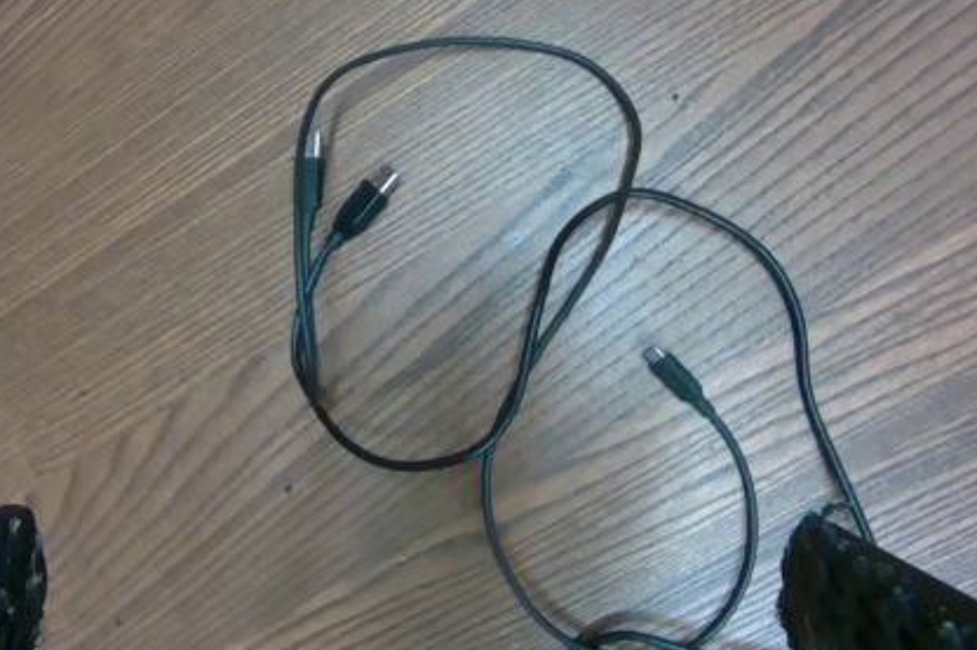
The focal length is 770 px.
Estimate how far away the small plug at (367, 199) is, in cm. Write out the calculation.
True size: about 4.1 cm
Edge pixels: (341, 234), (392, 169)
Apparent size = sqrt((392 - 341)^2 + (234 - 169)^2) = 83 px
Depth = focal length * true size / apparent size = 770 * 4.1 / 83 = 38.0 cm
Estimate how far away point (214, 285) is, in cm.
39.2
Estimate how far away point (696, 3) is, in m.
0.366
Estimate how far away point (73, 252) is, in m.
0.405
